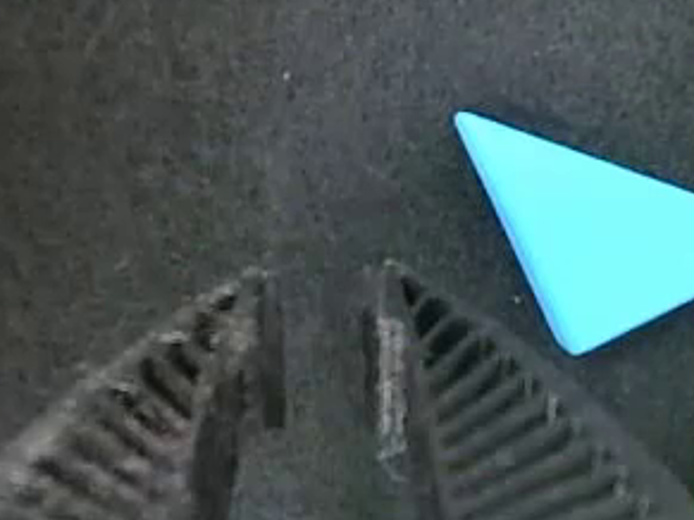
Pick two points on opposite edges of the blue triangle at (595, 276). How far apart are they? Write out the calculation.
Physical size: about 2.4 cm
Edge pixels: (568, 351), (633, 172)
Apparent size = sqrt((633 - 568)^2 + (351 - 172)^2) = 190 px
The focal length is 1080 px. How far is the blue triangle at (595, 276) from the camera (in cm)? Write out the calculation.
Distance from the camera = focal length * physical size / apparent size = 1080 * 2.4 / 190 = 13.6 cm
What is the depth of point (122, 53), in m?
0.140
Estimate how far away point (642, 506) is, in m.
0.091
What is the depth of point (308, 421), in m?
0.144
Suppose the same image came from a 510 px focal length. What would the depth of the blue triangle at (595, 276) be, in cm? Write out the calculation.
Distance from the camera = focal length * physical size / apparent size = 510 * 2.4 / 190 = 6.4 cm
